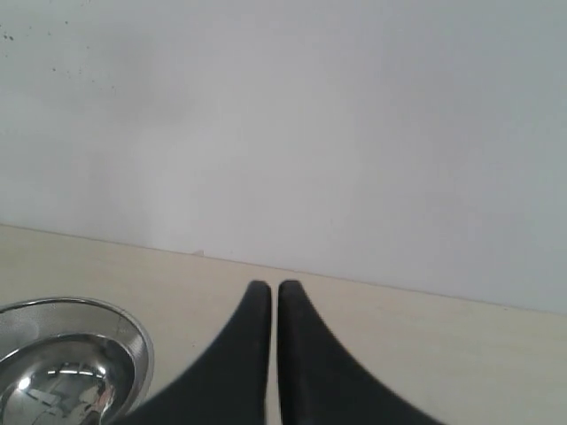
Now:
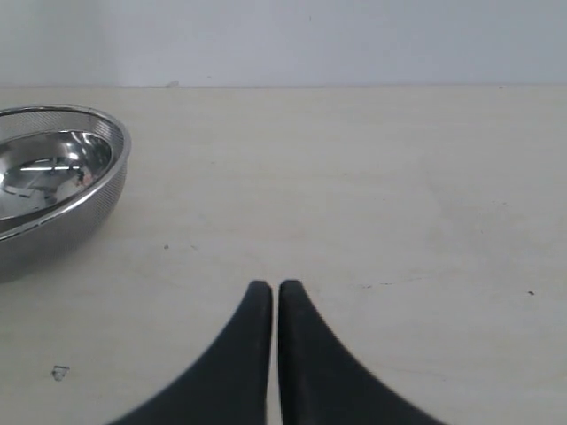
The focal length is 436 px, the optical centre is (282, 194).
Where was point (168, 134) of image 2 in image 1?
[187, 318]
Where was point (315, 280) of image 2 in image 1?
out of view
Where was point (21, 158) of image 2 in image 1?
[51, 362]
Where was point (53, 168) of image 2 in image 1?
[78, 372]
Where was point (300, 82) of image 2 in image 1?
[316, 269]
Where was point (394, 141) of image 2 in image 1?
[400, 363]
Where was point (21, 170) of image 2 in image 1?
[48, 373]
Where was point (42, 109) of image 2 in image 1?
[78, 302]
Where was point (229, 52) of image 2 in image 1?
[255, 235]
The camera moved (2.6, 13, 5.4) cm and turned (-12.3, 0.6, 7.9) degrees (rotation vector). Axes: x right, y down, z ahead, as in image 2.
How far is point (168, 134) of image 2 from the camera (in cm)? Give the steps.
In image 1: (187, 318)
Lens distortion: small
Without the rotation = (187, 318) rotated by (12.3, -0.6, -7.9) degrees = (197, 233)
Parallax in y = 233 - 134 = 99 px
Pixels from centre = 233 - 194 = 39 px
Depth = (focal length * move down - pixels from centre * move ahead) / parallax = (436 * 13 - 39 * 5.4) / 99 = (5668 - 210.6) / 99 = 5457.4 / 99 = 55.1 cm
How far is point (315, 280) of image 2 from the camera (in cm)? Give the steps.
In image 1: out of view, so can't triangulate
Depth ~ 34.5 cm
